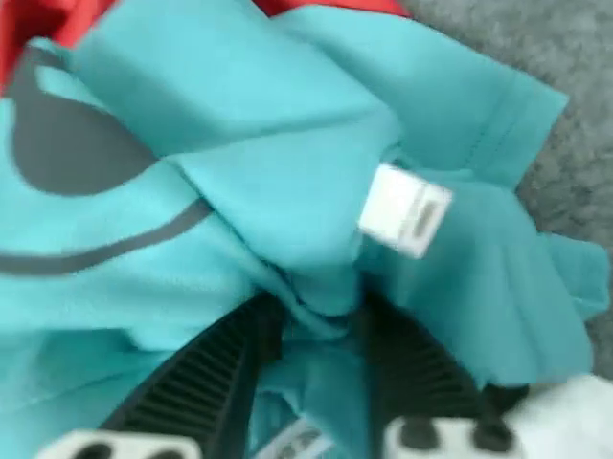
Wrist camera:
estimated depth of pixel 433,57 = 0.131 metres.
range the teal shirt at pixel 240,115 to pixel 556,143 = 0.122 metres.
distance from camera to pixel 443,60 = 0.131 metres.
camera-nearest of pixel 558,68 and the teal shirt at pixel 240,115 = The teal shirt at pixel 240,115.
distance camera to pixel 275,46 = 0.110 metres.
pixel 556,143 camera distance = 0.161 metres.
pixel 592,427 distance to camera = 0.134 metres.
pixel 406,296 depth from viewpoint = 0.124 metres.
